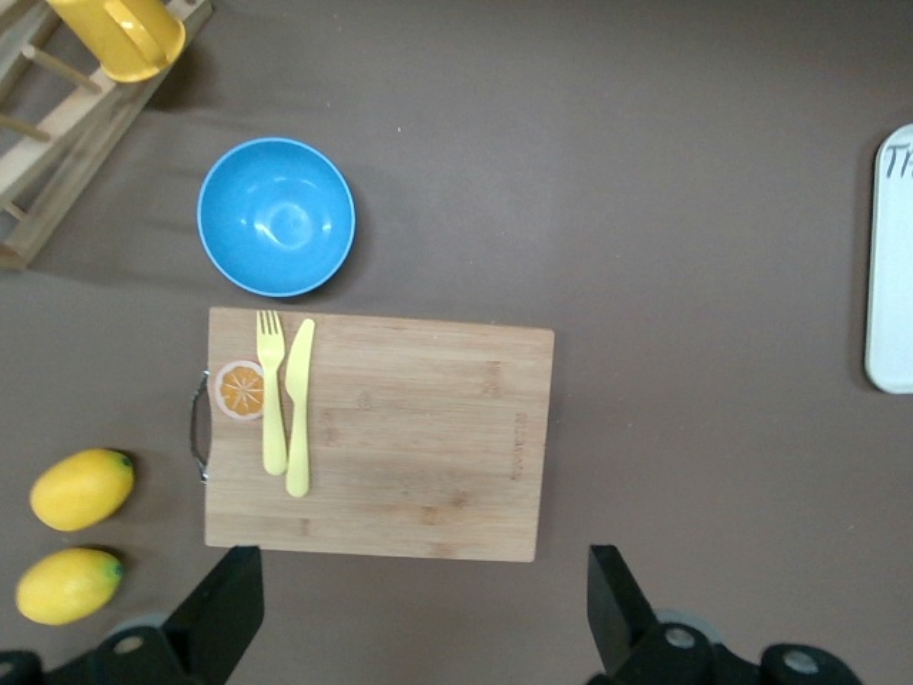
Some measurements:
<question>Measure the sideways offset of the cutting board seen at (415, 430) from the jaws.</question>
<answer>1.4 in left to line up with the cutting board seen at (415, 430).</answer>
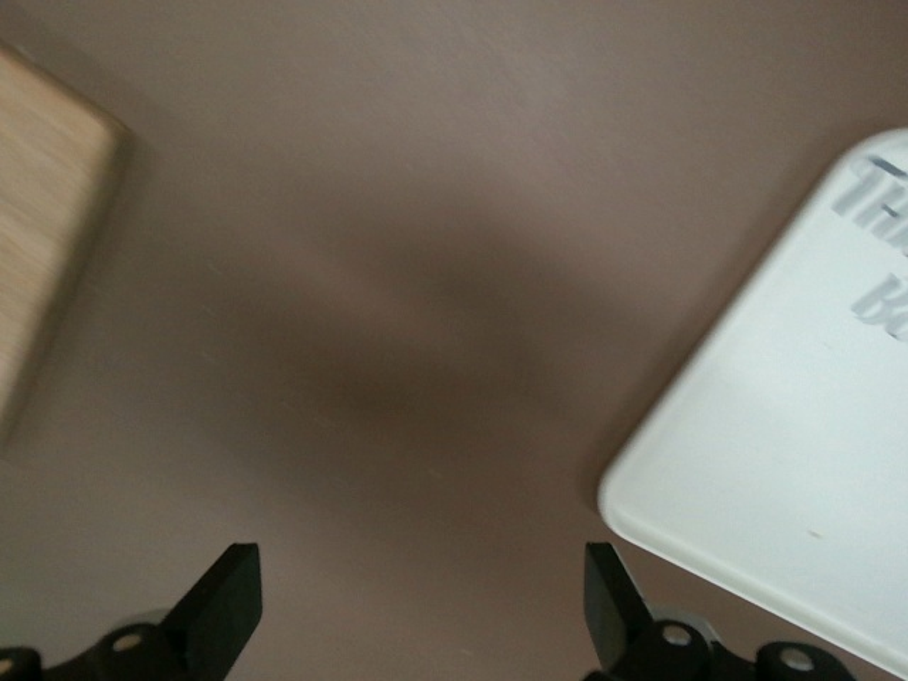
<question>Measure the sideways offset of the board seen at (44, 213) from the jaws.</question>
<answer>8.4 in left to line up with the board seen at (44, 213).</answer>
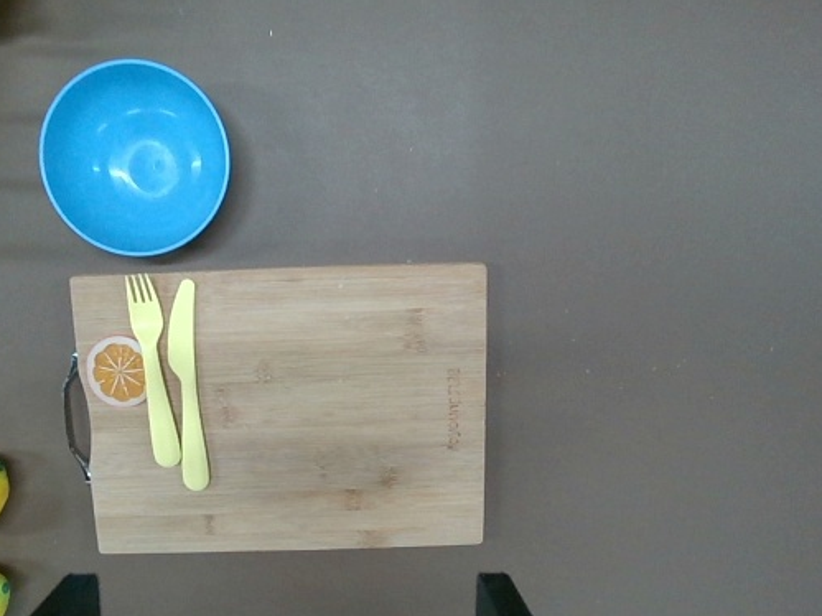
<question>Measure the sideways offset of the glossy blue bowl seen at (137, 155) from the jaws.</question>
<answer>5.4 in left to line up with the glossy blue bowl seen at (137, 155).</answer>
